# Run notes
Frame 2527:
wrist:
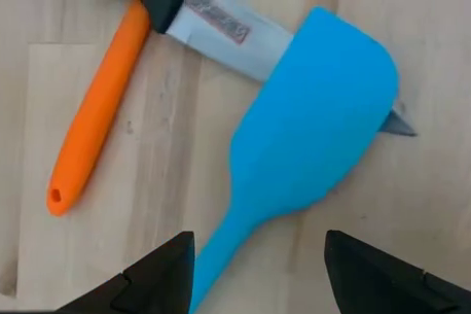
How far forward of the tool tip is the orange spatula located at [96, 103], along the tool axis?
That'd be 0.042 metres.
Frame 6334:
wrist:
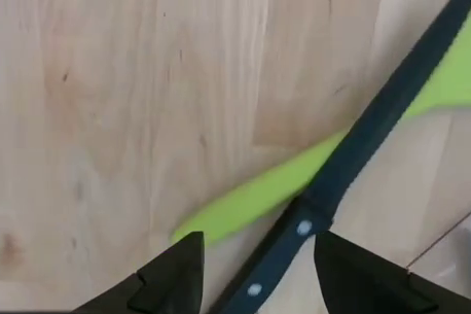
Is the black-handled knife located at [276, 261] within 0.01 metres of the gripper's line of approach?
no
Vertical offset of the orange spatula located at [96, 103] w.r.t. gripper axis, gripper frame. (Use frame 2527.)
Estimate: 0.040 metres up.
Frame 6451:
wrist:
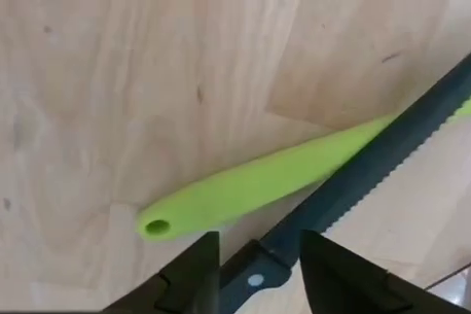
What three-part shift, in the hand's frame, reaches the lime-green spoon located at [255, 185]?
Looks like 0.001 metres left, 0.017 metres up and 0.009 metres forward.
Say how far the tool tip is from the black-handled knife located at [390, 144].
Roughly 0.053 metres.
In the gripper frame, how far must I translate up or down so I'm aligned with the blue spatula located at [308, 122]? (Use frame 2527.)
It's 0.038 metres up.
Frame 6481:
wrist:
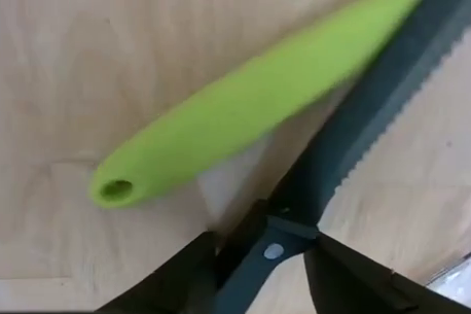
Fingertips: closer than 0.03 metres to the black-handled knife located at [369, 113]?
no
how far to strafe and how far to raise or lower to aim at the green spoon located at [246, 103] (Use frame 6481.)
Needs 0.006 metres left and 0.047 metres up to point at the green spoon located at [246, 103].
